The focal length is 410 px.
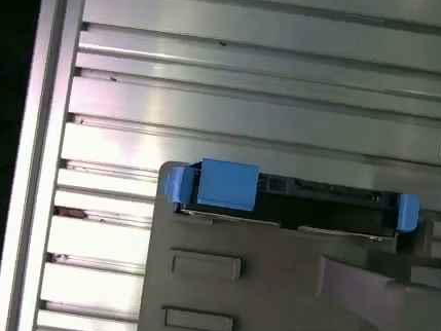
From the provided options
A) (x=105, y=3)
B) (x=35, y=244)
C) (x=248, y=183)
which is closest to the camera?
(x=248, y=183)

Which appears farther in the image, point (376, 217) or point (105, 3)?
point (105, 3)

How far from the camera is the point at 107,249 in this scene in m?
0.331

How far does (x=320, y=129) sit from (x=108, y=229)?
0.197 metres

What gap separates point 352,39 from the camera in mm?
364

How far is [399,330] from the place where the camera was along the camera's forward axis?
0.197m

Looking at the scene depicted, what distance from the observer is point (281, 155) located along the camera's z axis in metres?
0.350

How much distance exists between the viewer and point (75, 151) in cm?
33.9

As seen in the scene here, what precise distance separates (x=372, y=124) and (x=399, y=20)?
93 millimetres

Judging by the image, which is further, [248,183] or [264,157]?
[264,157]

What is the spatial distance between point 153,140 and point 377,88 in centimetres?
19.6

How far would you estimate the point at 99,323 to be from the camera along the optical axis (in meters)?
0.324

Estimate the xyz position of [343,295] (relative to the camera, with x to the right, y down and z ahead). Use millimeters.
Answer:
(86, 90, 282)

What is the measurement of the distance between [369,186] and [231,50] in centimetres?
16.5

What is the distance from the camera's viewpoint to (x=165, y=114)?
34.8cm

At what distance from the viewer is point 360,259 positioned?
0.336 m

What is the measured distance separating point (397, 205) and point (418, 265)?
0.189m

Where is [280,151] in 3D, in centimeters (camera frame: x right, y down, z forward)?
(5.0, -1.1, 35.1)

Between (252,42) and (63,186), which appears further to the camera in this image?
(252,42)

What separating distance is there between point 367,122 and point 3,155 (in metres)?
1.064

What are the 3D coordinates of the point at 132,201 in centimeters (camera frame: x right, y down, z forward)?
(-7.4, 3.0, 33.8)

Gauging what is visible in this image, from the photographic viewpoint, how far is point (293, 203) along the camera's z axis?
19.0 centimetres

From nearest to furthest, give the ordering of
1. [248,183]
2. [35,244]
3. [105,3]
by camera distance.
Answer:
[248,183], [35,244], [105,3]
